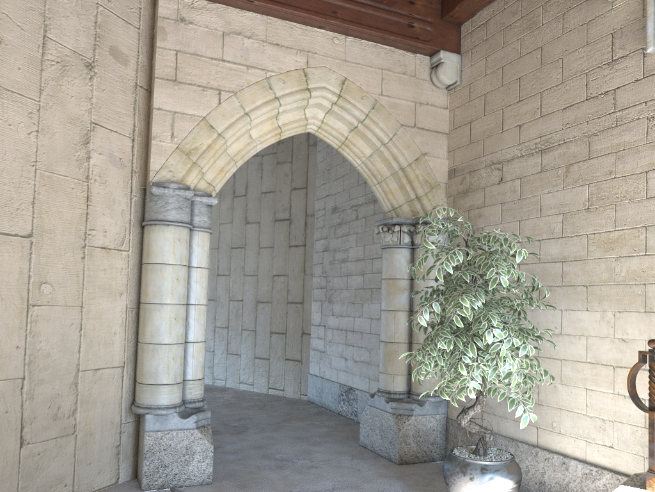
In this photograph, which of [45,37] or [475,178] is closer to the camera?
[45,37]

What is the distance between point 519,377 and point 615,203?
1.03 m

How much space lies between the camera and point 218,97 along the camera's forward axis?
3.52m

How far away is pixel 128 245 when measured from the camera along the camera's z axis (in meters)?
3.36

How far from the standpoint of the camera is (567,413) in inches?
122

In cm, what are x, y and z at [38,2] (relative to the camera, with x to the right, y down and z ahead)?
(-143, -133, 280)

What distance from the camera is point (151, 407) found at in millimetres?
3239

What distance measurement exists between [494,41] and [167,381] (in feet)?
9.98

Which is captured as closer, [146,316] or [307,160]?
[146,316]

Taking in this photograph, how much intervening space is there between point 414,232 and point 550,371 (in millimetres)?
1414

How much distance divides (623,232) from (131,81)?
2867 mm

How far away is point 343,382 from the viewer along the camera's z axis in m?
5.61

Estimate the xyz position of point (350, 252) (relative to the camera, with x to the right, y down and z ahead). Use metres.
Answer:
(0.23, -0.20, 5.64)

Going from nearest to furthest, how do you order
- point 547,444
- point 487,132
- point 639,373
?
1. point 639,373
2. point 547,444
3. point 487,132

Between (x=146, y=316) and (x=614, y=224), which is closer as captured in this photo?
(x=614, y=224)

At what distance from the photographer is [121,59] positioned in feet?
10.9

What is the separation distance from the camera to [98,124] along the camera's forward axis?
10.4ft

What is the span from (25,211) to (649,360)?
2.89 metres

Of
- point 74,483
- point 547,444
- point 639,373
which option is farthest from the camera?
point 547,444

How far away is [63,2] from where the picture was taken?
2.93 meters

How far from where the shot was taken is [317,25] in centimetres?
377

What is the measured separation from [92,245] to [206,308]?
0.80 meters

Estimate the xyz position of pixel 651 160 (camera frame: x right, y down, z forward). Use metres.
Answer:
(1.56, -0.54, 2.73)
